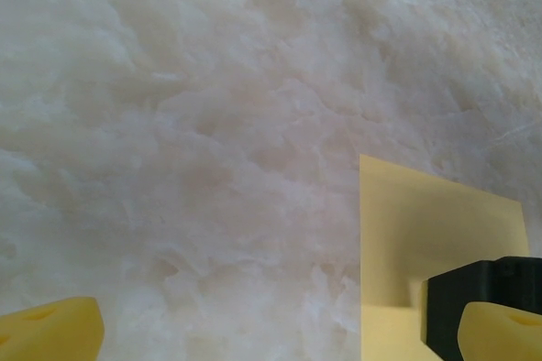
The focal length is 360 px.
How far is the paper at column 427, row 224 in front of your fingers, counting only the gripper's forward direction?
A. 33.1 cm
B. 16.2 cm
B.
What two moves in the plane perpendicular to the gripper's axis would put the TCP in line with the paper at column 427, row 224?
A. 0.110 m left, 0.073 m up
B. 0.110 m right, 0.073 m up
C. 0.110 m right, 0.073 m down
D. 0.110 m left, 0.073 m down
C.
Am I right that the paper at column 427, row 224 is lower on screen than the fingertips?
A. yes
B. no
B.
